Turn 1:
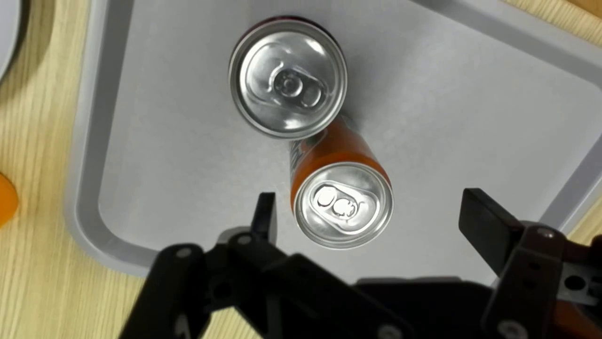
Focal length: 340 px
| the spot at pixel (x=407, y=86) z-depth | 26.2 cm |
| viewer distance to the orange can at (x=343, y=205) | 18.3 cm |
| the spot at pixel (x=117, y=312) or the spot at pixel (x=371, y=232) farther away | the spot at pixel (x=117, y=312) |
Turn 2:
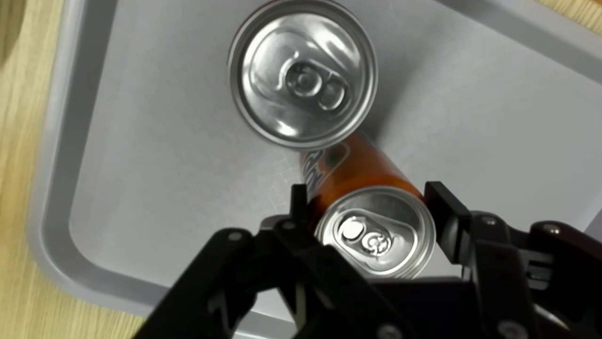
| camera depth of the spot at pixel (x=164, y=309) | 8.4 cm |
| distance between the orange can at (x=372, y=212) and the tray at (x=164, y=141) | 15.7 cm |
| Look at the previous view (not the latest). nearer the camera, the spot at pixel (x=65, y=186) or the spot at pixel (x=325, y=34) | the spot at pixel (x=325, y=34) |
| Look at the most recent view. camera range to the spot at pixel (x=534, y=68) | 22.9 cm |
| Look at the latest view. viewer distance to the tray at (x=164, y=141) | 23.3 cm |
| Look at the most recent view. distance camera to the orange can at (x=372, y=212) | 14.2 cm |
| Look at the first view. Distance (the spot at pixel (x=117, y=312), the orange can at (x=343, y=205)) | 28.8 cm |
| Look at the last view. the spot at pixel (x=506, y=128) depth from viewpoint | 24.3 cm |
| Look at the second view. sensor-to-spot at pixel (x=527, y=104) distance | 23.7 cm |
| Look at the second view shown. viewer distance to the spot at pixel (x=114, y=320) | 28.6 cm |
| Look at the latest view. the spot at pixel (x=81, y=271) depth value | 25.7 cm |
